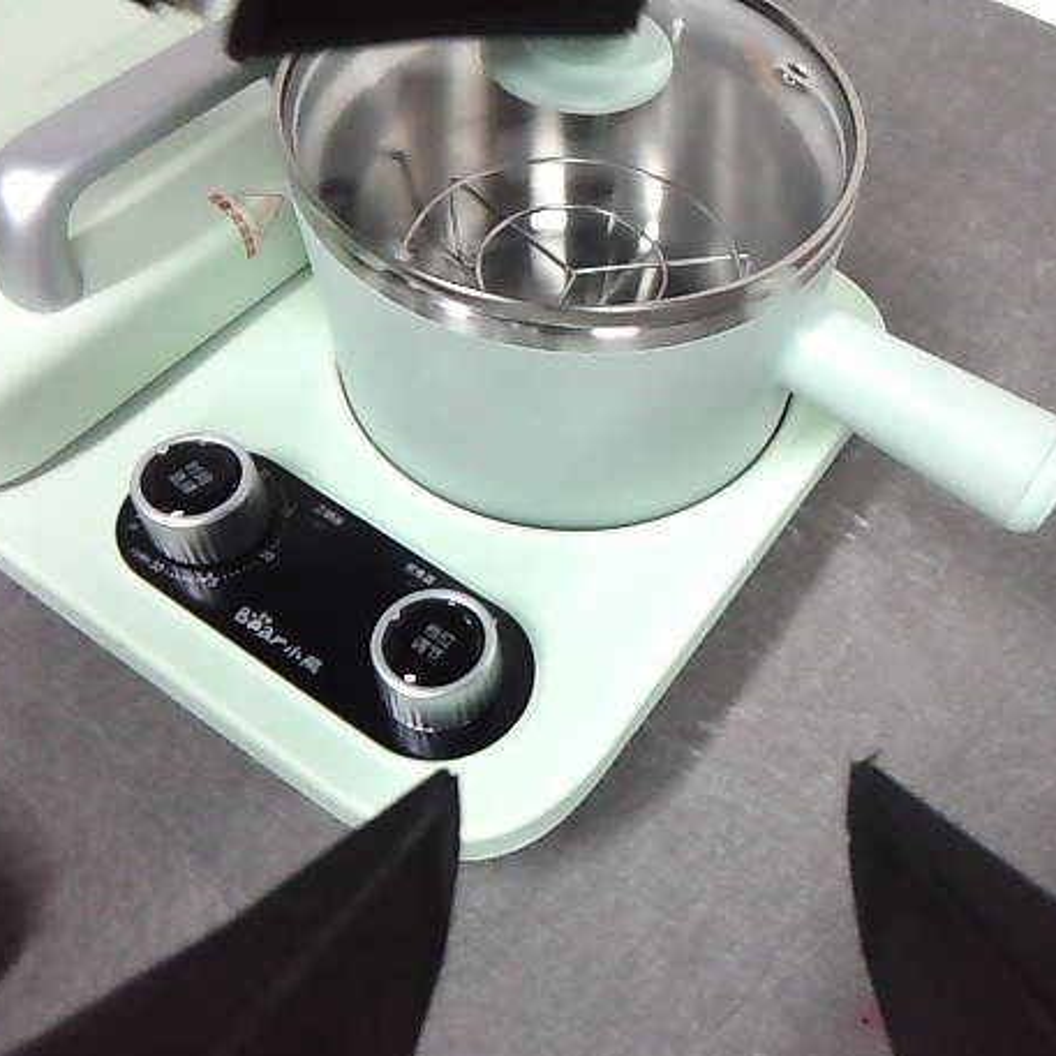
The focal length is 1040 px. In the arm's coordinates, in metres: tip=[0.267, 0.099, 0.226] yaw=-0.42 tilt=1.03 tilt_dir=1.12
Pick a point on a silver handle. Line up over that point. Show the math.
Silver handle: pixel (35, 183)
Going straight down, the gripper lands: below the image
Offset right in the image ~ -0.164 m
Offset up in the image ~ 0.196 m
Image right, in the arm's axes = (cos(yaw), sin(yaw)) = (cos(-0.42), sin(-0.42)) = (0.913, -0.408)
Image up, in the arm's axes = (-sin(yaw), cos(yaw)) = (0.408, 0.913)
Move = offset right * image right + offset up * image up = -0.164 * (0.913, -0.408) + 0.196 * (0.408, 0.913) = (-0.070, 0.246) m
New position = tip + move = (0.267, 0.099) + (-0.070, 0.246) = (0.197, 0.345) m
Length of the move = sqrt((-0.070)**2 + 0.246**2) = 0.256 m
Lined up before moving (within 0.02 m)? 0.256 >= 0.02, so no
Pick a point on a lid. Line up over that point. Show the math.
Lid: pixel (650, 179)
Going straight down, the gripper lands: below the image
Offset right in the image ~ 0.002 m
Offset up in the image ~ 0.257 m
Image right, in the arm's axes = (cos(yaw), sin(yaw)) = (cos(-0.42), sin(-0.42)) = (0.913, -0.408)
Image up, in the arm's axes = (-sin(yaw), cos(yaw)) = (0.408, 0.913)
Move = offset right * image right + offset up * image up = 0.002 * (0.913, -0.408) + 0.257 * (0.408, 0.913) = (0.107, 0.234) m
New position = tip + move = (0.267, 0.099) + (0.107, 0.234) = (0.374, 0.333) m
Length of the move = sqrt(0.107**2 + 0.234**2) = 0.257 m
Lined up before moving (within 0.02 m)? 0.257 >= 0.02, so no
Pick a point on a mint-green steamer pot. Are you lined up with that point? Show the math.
Mint-green steamer pot: pixel (574, 266)
Going straight down, the gripper lands: below the image
Offset right in the image ~ -0.022 m
Offset up in the image ~ 0.230 m
Image right, in the arm's axes = (cos(yaw), sin(yaw)) = (cos(-0.42), sin(-0.42)) = (0.913, -0.408)
Image up, in the arm's axes = (-sin(yaw), cos(yaw)) = (0.408, 0.913)
Move = offset right * image right + offset up * image up = -0.022 * (0.913, -0.408) + 0.230 * (0.408, 0.913) = (0.074, 0.219) m
New position = tip + move = (0.267, 0.099) + (0.074, 0.219) = (0.341, 0.318) m
Length of the move = sqrt(0.074**2 + 0.219**2) = 0.231 m
Lined up (within 0.02 m)? 0.231 >= 0.02, so no
